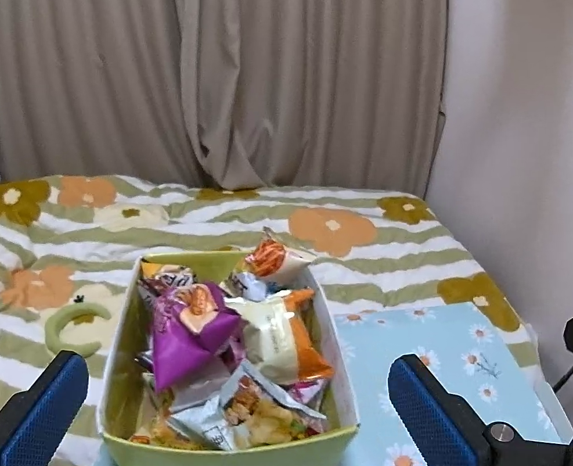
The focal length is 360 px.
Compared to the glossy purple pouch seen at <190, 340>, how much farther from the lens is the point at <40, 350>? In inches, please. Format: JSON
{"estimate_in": 13}
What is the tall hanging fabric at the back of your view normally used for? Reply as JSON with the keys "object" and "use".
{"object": "curtain", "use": "covering a window to block light and give privacy"}
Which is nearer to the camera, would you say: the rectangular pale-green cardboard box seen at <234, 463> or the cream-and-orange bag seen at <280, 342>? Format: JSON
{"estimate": "rectangular pale-green cardboard box"}
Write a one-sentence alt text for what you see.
An open box full of colourful packets sits in front of a floral, wavy-striped cover and a drawn grey curtain.
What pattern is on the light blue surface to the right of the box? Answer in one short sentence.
It is printed with white daisies.
